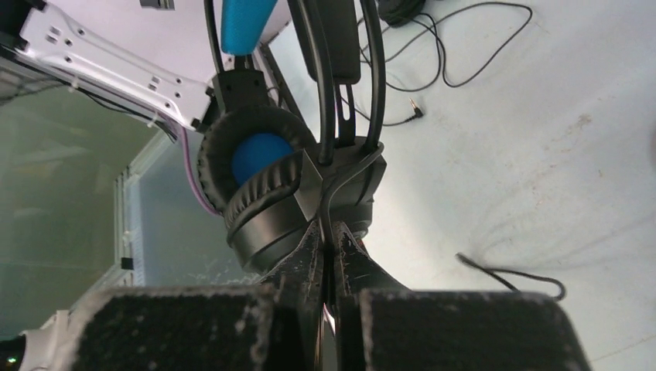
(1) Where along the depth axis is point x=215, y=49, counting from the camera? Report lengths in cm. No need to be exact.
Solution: Its depth is about 26cm.
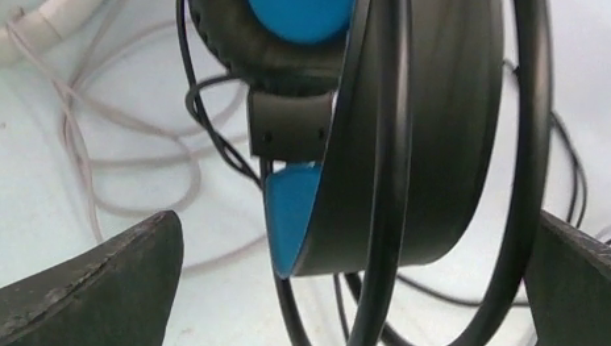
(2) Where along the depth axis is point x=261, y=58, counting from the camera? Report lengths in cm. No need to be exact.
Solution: Its depth is about 24cm.
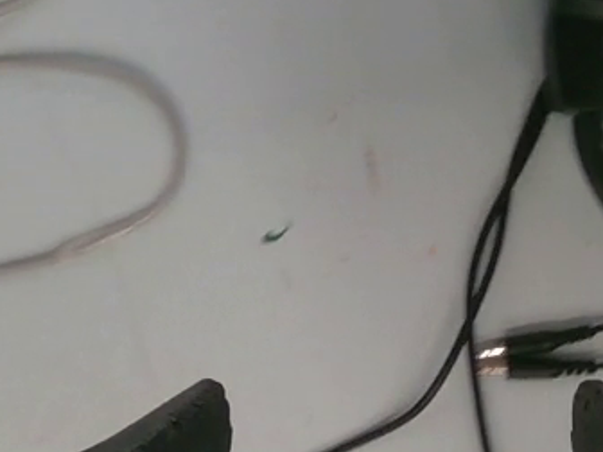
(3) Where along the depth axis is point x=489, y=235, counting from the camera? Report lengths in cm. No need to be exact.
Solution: Its depth is about 30cm.
